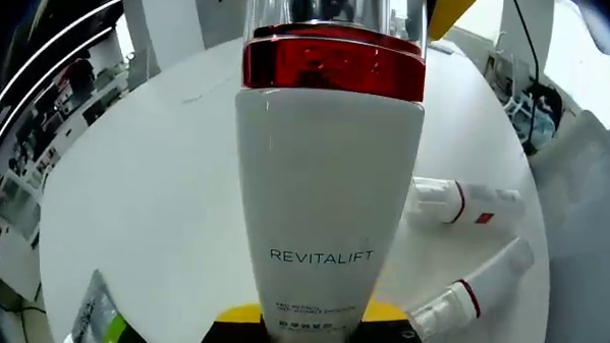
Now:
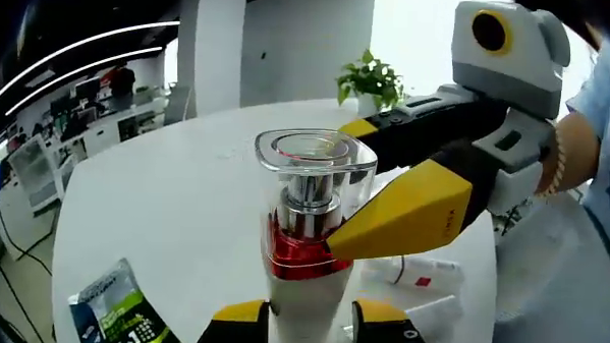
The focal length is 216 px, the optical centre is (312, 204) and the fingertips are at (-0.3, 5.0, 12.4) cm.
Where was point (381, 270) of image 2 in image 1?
[436, 208]
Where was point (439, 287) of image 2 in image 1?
[500, 224]
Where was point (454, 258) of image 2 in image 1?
[511, 185]
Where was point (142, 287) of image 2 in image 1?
[120, 307]
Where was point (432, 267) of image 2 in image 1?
[493, 199]
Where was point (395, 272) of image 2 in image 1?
[454, 209]
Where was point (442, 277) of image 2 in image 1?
[504, 211]
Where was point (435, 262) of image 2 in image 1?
[495, 191]
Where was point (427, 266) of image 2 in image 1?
[488, 198]
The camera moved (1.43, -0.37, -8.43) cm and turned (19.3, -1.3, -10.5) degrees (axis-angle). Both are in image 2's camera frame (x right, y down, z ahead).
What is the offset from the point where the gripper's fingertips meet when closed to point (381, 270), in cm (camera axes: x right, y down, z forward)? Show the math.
Match in image 1: (436, 208)
Lens distortion: too large to triangulate
Depth by eye ~ 20.9 cm
Right of the camera ~ 7.2 cm
Down from the camera ~ 6.8 cm
From the fingertips = (right, down, depth) - fingertips = (7.2, 6.8, 20.9) - (-0.3, 5.0, 12.4) = (7.5, 1.8, 8.5) cm
Between the fingers? no
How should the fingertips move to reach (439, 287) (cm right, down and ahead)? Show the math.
Match in image 1: (500, 224)
Lens distortion: too large to triangulate
Depth by eye ~ 19.6 cm
Right of the camera ~ 14.0 cm
Down from the camera ~ 9.2 cm
From the fingertips = (right, down, depth) - fingertips = (14.0, 9.2, 19.6) - (-0.3, 5.0, 12.4) = (14.3, 4.2, 7.2) cm
Between the fingers? no
